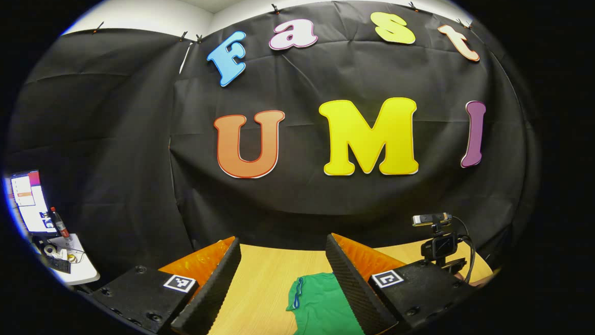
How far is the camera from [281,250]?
53.3 cm

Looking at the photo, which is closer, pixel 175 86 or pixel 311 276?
pixel 311 276

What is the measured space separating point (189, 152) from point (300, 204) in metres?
0.528

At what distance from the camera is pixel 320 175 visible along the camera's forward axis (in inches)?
19.97

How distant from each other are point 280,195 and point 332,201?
175 millimetres

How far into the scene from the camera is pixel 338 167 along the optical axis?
48.6cm

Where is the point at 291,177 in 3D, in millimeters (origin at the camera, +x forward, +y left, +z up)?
(525, 19, -36)

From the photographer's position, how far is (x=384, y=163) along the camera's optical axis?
45.0 cm

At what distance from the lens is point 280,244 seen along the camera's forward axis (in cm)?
57.6

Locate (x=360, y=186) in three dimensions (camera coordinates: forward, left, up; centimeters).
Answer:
(48.7, -19.8, -6.8)

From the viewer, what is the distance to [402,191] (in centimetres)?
45.7

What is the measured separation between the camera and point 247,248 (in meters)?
0.528

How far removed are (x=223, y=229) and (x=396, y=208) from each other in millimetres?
698

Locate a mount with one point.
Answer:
[438, 238]

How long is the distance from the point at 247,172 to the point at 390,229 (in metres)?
0.568

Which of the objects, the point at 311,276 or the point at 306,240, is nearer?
the point at 311,276

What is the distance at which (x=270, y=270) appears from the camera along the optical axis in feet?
1.366
